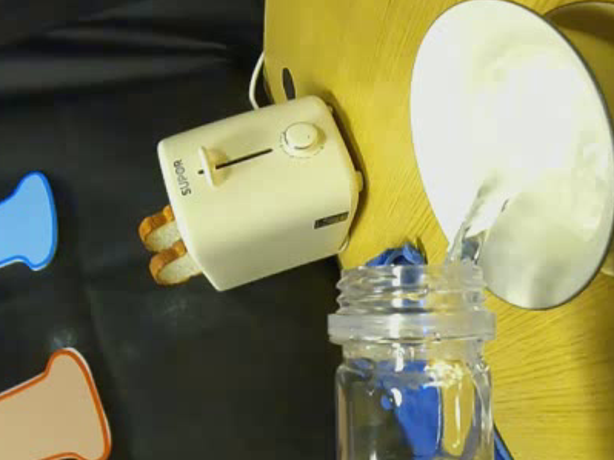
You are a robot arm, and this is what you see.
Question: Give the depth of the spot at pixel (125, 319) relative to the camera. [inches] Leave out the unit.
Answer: 22.9

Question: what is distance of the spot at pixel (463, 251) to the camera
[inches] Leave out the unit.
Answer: 5.6

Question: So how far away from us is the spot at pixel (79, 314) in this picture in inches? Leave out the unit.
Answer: 23.0

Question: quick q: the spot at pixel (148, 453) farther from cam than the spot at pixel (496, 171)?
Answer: Yes

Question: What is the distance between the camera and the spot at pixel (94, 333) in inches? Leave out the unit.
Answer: 22.5

